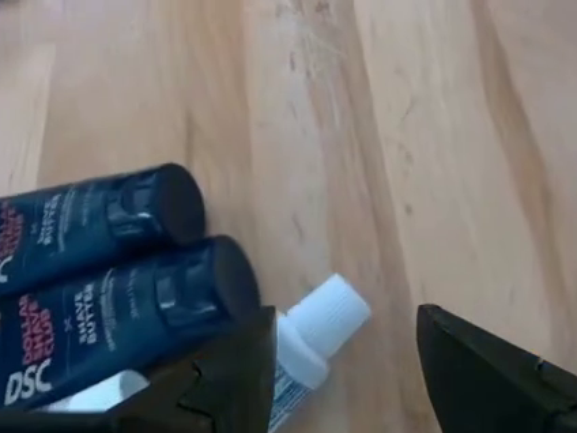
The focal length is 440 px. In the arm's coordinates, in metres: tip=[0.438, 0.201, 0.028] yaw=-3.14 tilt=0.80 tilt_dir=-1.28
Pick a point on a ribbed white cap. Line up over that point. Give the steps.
Ribbed white cap: at (332, 312)
Going straight down, the gripper lands at: (352, 331)
Error right in the picture: about -0.004 m
Error up in the picture: about 0.005 m
Picture right, in the arm's axes = (cos(yaw), sin(yaw)) = (cos(-3.14), sin(-3.14)) = (-1.000, -0.002)
Picture up, in the arm's axes = (-sin(yaw), cos(yaw)) = (0.002, -1.000)
Move = error right * picture right + error up * picture up = -0.004 * (-1.000, -0.002) + 0.005 * (0.002, -1.000) = (0.004, -0.005) m
Target = tip + move = (0.438, 0.201) + (0.004, -0.005) = (0.442, 0.196) m
Distance to move = sqrt(0.004^2 + (-0.005)^2) = 0.006 m
Lined up to begin with (within 0.02 m)? 0.006 < 0.02, so yes
